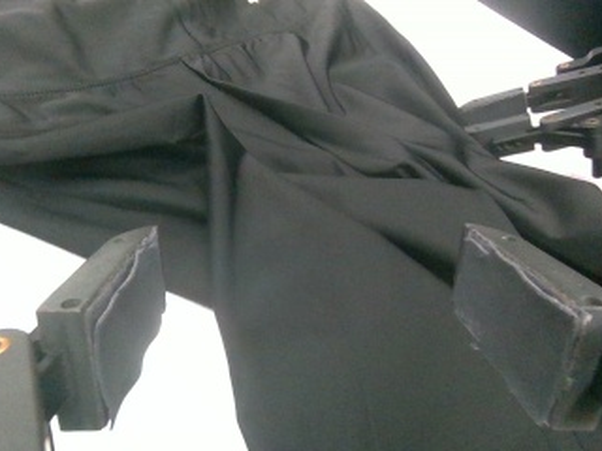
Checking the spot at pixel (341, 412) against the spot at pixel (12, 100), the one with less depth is the spot at pixel (341, 412).
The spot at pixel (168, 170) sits 19.1 cm from the camera.
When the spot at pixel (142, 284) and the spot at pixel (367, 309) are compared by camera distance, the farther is the spot at pixel (367, 309).
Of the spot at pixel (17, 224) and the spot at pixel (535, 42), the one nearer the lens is the spot at pixel (17, 224).
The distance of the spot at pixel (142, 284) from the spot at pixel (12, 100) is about 16.8 cm.
